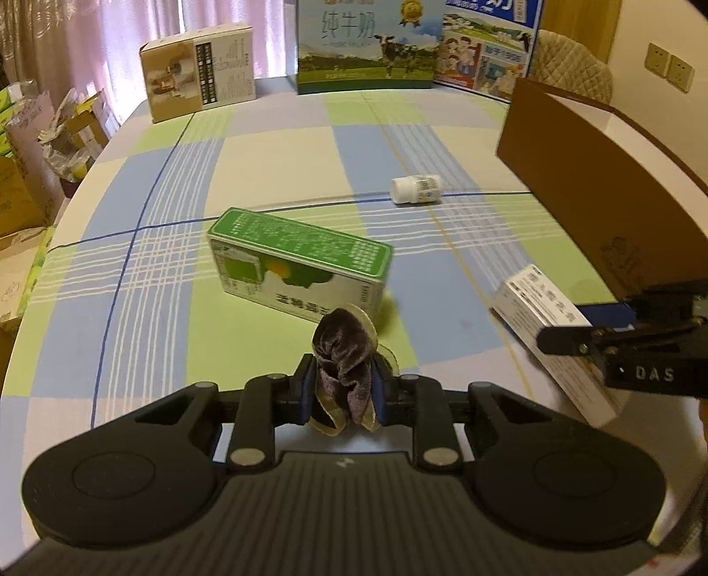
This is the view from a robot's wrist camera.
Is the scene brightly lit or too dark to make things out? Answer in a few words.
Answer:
Brightly lit
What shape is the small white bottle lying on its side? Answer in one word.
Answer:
Cylindrical
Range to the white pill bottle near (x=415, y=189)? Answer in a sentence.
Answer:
The range from the camera to the white pill bottle near (x=415, y=189) is 29.8cm.
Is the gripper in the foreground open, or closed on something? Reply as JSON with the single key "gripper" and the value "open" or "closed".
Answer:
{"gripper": "closed"}
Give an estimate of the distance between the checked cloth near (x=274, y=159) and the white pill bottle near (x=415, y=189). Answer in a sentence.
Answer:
In the real scene, the checked cloth near (x=274, y=159) and the white pill bottle near (x=415, y=189) are separated by 16.6cm, point to point.
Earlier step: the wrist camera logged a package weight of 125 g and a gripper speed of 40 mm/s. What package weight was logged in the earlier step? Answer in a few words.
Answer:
125 g
